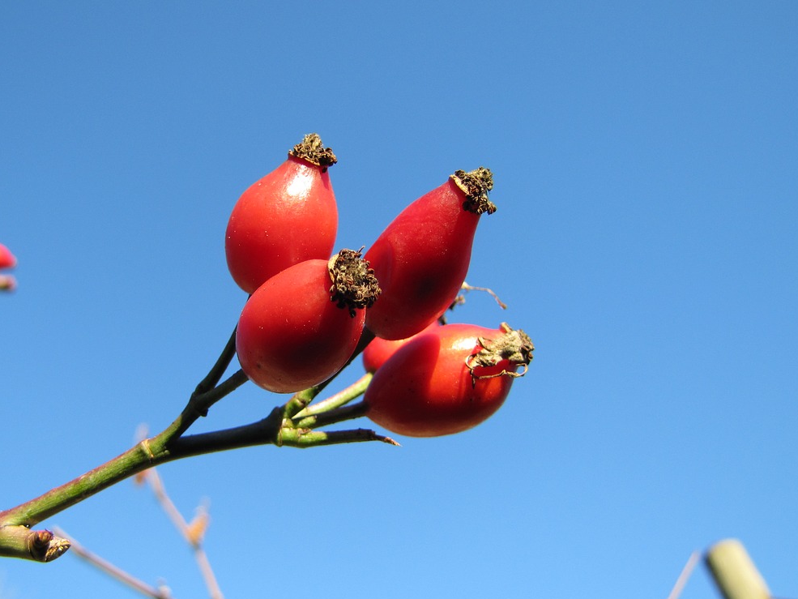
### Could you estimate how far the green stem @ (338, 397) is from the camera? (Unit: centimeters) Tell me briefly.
Roughly 11.2cm.

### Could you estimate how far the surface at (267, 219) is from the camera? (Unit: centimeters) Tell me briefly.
Roughly 10.2cm.

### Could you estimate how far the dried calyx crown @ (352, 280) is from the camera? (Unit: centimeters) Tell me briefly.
Roughly 9.0cm.

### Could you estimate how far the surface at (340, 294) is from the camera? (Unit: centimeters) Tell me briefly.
Roughly 9.0cm.

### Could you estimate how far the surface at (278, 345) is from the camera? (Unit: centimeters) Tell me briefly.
Roughly 9.0cm.

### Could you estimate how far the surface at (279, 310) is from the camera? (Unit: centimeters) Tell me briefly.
Roughly 9.1cm.

